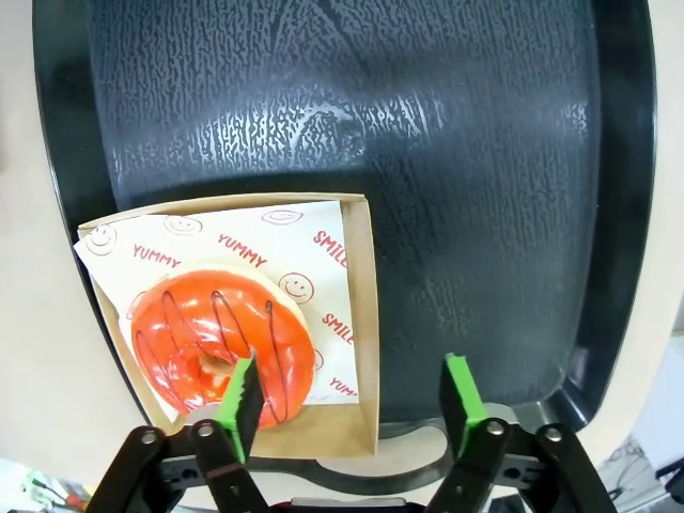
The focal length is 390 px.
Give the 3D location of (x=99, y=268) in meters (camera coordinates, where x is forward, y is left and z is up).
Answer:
(0.157, 0.113, -0.002)

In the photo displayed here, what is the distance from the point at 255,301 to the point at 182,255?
0.042 m

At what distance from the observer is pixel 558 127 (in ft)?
0.517

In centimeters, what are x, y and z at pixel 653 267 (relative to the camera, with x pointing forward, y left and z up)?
(18.9, -19.7, -0.1)

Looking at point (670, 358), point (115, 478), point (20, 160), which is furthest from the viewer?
point (670, 358)

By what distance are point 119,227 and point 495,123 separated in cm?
17.5

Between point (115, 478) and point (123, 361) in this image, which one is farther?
point (123, 361)

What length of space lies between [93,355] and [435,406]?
233mm

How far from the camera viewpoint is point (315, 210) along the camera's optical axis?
5.87 inches

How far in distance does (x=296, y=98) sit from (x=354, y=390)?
0.471ft

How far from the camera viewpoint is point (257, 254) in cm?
15.5

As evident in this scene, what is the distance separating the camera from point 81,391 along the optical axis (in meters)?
0.243

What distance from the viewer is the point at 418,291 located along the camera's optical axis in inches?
7.59

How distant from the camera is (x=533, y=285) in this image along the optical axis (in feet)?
0.630

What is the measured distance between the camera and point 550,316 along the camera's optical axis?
0.657ft

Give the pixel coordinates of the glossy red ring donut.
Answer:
(221, 344)

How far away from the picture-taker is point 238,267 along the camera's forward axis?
0.156 m

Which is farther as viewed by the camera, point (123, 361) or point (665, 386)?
point (665, 386)
